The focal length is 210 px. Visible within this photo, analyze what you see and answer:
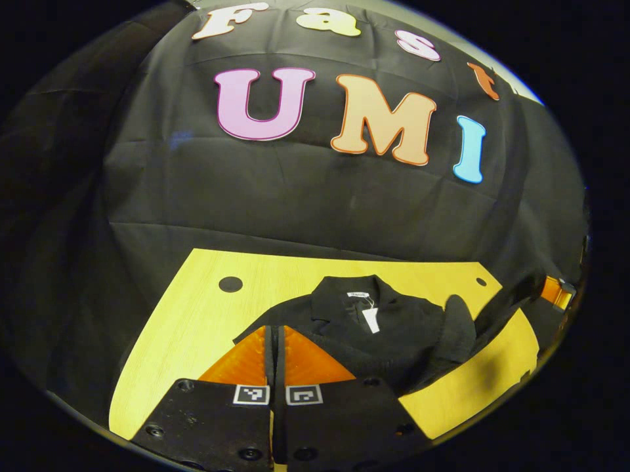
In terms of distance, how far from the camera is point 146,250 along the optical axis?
1.935 ft

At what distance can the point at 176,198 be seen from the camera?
54.5 centimetres

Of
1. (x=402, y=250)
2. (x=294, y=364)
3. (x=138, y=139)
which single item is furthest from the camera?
(x=402, y=250)

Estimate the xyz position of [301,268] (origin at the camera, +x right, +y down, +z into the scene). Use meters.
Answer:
(-0.031, 0.089, 0.497)

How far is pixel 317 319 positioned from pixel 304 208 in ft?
1.262

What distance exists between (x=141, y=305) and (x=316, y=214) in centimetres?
91.6

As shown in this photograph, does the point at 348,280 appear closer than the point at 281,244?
Yes

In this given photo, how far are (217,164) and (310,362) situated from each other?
1.970 feet

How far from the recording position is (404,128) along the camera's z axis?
0.511m

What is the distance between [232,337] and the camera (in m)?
0.273

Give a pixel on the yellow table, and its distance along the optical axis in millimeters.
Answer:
[172,341], 228 millimeters

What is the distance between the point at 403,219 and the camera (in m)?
0.670

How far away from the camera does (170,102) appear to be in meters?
0.410

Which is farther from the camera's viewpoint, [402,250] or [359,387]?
[402,250]

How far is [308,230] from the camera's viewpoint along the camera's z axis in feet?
2.155

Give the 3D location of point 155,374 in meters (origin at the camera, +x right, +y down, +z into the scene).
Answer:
(-0.209, 0.226, 0.160)

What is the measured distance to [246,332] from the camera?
0.287 meters

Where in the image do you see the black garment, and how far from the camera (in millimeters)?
(382, 328), 325 millimeters

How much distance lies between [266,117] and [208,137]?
7.15 inches
